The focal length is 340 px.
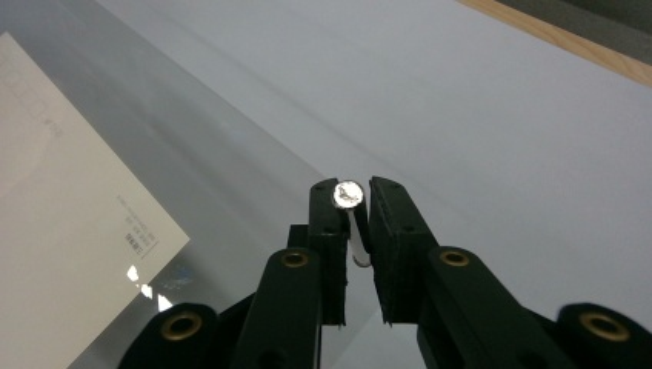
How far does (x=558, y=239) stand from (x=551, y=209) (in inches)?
0.82

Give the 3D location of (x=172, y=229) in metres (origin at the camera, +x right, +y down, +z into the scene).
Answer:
(-0.104, 0.031, 0.228)

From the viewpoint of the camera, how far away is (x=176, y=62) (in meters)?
0.297

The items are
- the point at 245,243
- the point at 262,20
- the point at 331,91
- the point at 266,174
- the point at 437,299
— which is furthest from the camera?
the point at 262,20

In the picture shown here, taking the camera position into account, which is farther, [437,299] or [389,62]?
[389,62]

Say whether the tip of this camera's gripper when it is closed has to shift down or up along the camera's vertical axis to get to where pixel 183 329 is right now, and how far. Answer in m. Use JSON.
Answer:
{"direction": "down", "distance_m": 0.018}

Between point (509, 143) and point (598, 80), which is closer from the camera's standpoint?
point (509, 143)

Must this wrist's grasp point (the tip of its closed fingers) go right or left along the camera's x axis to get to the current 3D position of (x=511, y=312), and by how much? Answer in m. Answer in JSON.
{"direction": "right", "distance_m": 0.022}

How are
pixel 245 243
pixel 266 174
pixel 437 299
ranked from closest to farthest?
pixel 437 299 → pixel 245 243 → pixel 266 174

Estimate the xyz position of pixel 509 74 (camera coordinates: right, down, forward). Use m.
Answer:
(0.157, -0.094, 0.284)

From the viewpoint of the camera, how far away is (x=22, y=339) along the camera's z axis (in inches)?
7.87

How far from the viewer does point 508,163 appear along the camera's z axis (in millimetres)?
246

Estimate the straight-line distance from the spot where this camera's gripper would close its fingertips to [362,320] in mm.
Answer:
117

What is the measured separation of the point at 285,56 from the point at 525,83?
20.6 centimetres

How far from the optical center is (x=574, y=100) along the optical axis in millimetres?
270

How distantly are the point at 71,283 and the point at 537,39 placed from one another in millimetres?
416

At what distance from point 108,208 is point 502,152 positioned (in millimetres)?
290

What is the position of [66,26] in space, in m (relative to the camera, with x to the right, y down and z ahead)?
(-0.250, -0.152, 0.321)

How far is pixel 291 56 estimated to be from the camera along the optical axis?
297 millimetres

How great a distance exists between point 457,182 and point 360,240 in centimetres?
17.1

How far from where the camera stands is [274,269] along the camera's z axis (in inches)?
2.64

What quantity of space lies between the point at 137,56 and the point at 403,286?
0.326 meters

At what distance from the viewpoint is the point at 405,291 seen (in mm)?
77

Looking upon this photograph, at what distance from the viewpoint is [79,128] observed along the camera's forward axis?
267 millimetres

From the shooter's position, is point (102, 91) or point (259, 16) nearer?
point (102, 91)

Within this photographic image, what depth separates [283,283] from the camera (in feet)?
0.206

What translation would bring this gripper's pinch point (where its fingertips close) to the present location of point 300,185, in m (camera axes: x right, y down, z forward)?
(-0.027, -0.006, 0.129)
